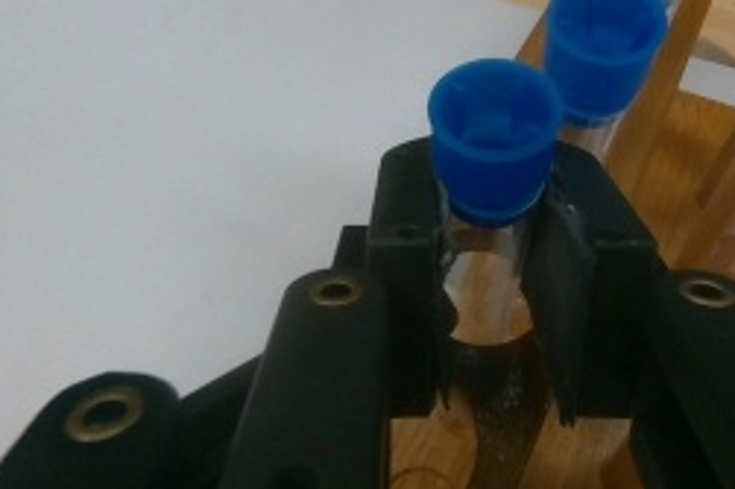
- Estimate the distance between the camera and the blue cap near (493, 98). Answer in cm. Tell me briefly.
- 7.2 cm, roughly.
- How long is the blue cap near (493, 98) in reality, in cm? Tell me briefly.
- About 2.0 cm, I think.
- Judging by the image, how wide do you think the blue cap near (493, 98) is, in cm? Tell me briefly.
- Just about 1.2 cm.
